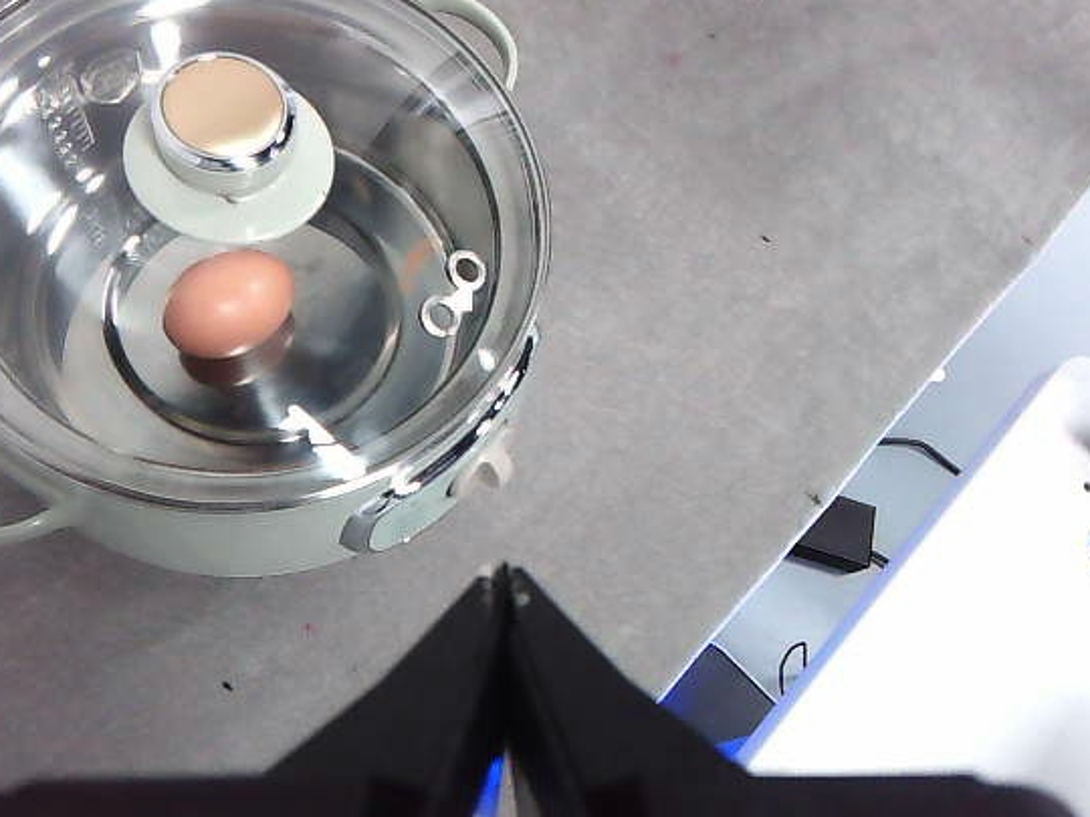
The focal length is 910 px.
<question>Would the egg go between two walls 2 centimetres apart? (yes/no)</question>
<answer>no</answer>
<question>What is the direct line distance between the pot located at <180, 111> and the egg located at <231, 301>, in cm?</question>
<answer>10.2</answer>
